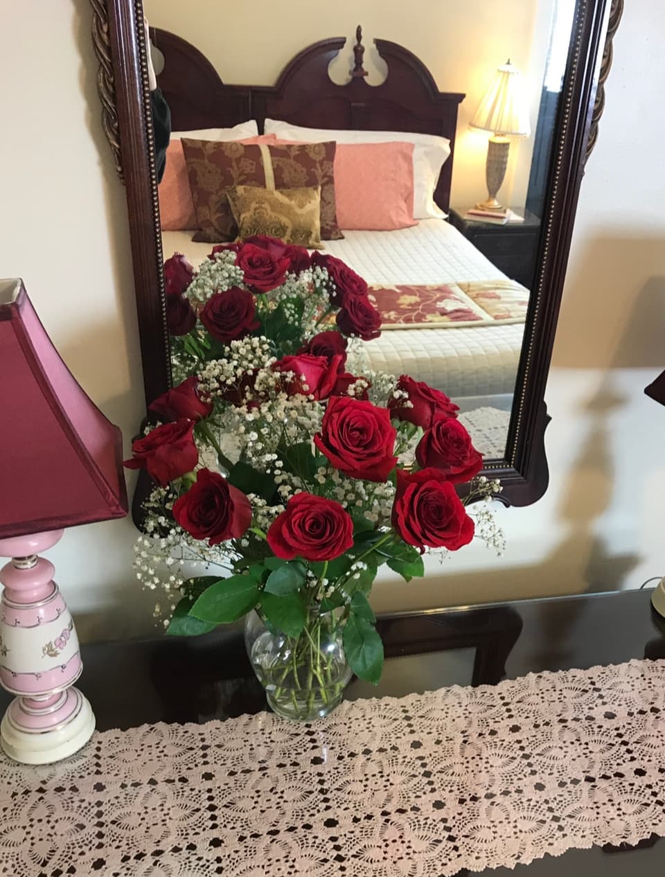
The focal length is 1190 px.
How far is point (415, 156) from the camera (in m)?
1.47
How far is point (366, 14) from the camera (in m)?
1.40
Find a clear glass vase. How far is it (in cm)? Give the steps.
Location: (300, 666)
Edges: (249, 614), (338, 705)
Apparent size = sqrt((338 - 249)^2 + (705 - 614)^2) = 127 px
True size ≈ 16.0 cm
Depth = focal length * true size / apparent size = 1190 * 16.0 / 127 = 149.9 cm
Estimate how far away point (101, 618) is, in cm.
170.2
